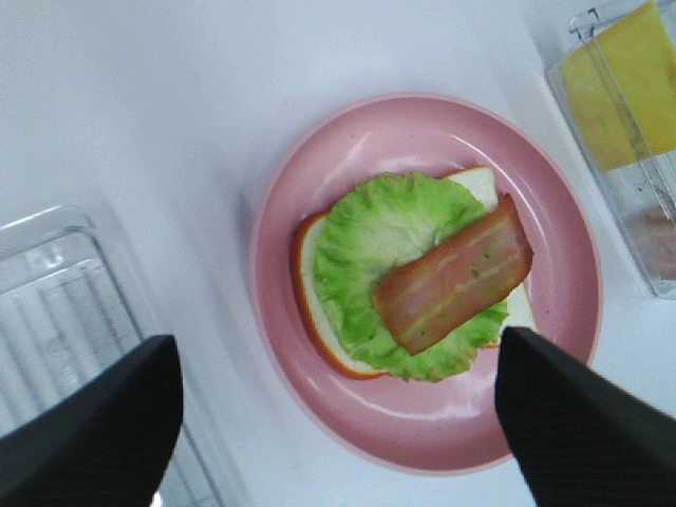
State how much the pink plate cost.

I can't tell the price of the pink plate from a photo.

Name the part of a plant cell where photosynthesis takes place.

The chloroplast

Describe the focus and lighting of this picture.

Slightly soft focus, bright and even lighting

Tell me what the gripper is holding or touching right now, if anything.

The gripper doesn't appear to be holding or touching anything.

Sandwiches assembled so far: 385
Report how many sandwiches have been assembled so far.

385 sandwiches

Which object, the spot at pixel (x=156, y=484) or the spot at pixel (x=369, y=238), has more distance to the camera?

spot at pixel (x=369, y=238)

Between the spot at pixel (x=224, y=226) and the lettuce at pixel (x=364, y=254), what's the distance? Use centimetres. Just the number.

8.0

Which has the lower depth value, the spot at pixel (x=646, y=269) or the spot at pixel (x=74, y=37)?

spot at pixel (x=74, y=37)

